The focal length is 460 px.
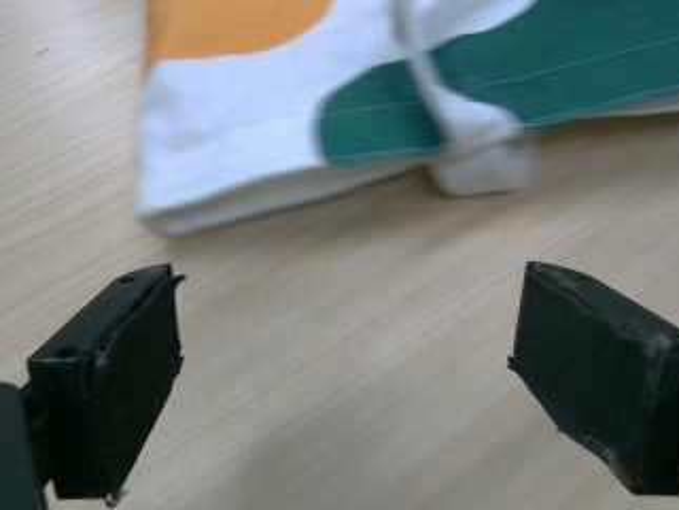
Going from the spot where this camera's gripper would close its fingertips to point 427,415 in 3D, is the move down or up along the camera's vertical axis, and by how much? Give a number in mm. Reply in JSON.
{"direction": "down", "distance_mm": 40}

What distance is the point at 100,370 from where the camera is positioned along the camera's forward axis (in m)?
0.064

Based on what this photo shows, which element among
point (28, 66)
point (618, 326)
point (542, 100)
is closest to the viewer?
point (618, 326)

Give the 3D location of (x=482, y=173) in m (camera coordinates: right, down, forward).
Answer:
(0.054, -0.031, 0.179)

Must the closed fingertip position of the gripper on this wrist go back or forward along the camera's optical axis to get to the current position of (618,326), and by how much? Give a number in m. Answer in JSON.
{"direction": "back", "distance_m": 0.042}

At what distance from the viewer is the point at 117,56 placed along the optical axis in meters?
0.244

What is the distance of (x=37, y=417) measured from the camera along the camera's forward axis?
0.062 m

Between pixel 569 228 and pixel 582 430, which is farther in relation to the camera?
pixel 569 228

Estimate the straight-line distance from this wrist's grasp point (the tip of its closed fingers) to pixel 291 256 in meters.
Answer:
0.058

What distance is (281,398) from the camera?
0.142 metres

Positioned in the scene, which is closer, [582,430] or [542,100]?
[582,430]

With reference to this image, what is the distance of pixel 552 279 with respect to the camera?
0.088 metres

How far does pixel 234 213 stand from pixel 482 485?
0.403 feet

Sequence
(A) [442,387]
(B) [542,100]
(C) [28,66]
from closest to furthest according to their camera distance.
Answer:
(A) [442,387] → (B) [542,100] → (C) [28,66]

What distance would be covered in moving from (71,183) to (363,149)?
12.8 cm

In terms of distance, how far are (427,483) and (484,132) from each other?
12.2 cm

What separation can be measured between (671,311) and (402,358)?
0.087 meters

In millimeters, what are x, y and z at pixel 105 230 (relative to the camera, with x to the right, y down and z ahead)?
(-95, -10, 180)

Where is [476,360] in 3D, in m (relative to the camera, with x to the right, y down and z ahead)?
(0.042, 0.033, 0.145)

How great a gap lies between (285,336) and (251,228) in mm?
48

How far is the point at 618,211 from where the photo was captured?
0.172m

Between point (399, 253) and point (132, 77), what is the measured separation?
172mm

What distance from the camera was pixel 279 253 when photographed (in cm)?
16.9

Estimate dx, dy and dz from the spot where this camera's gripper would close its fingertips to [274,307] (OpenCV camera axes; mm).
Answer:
(-25, 10, 43)

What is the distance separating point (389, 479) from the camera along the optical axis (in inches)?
5.08

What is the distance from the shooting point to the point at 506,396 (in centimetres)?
13.9

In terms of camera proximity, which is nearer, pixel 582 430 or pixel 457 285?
pixel 582 430
